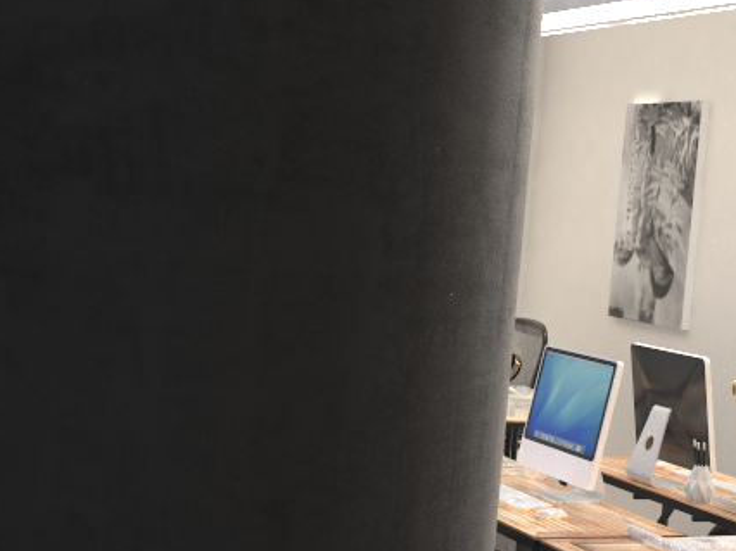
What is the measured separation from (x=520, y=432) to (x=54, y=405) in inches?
289

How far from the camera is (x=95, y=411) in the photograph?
2.63 feet

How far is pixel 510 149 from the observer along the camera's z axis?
951 millimetres

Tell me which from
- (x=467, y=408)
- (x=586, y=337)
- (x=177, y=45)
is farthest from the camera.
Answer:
(x=586, y=337)

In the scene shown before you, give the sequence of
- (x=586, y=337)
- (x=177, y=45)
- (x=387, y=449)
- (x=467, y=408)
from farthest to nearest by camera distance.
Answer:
(x=586, y=337) > (x=467, y=408) > (x=387, y=449) > (x=177, y=45)

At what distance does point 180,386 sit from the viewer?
0.81 metres

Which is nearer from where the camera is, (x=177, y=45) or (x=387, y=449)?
(x=177, y=45)

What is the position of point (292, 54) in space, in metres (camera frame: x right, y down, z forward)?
(-0.04, -0.12, 0.82)

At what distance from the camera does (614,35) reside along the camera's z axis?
868 cm

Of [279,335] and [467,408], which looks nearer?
[279,335]

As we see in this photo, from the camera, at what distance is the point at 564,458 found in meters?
4.95

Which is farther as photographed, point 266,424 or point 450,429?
point 450,429

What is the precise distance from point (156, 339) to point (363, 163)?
0.15m

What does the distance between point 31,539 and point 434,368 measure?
24cm

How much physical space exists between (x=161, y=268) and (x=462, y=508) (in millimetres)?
259

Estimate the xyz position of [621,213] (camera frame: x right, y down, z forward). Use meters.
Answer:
(1.40, -0.34, 8.41)

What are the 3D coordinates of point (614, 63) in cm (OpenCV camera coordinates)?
(141, -122, 867)

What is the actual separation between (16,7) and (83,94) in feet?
0.18

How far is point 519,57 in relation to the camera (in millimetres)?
949

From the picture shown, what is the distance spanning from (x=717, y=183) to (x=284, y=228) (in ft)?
23.2

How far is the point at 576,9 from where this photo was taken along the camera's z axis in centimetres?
589

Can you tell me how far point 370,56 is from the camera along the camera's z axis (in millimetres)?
839

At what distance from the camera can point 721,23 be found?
7709mm
